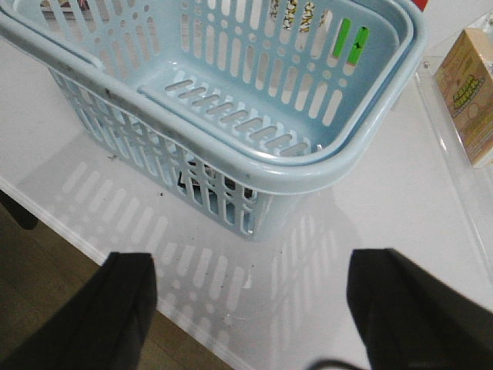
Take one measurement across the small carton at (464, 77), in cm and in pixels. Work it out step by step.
Actual span ~ 14.6 cm
Edge pixels: (464, 30), (464, 147)
Span in the image = 147 - 30 = 117 px
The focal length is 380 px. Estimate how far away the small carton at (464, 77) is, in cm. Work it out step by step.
Depth = focal length * actual span / span in the image = 380 * 14.6 / 117 = 47.4 cm
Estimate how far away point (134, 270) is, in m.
0.097
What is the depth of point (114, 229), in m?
0.391
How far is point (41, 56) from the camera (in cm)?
27.1
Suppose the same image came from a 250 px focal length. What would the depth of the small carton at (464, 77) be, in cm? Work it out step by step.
Depth = focal length * actual span / span in the image = 250 * 14.6 / 117 = 31.2 cm
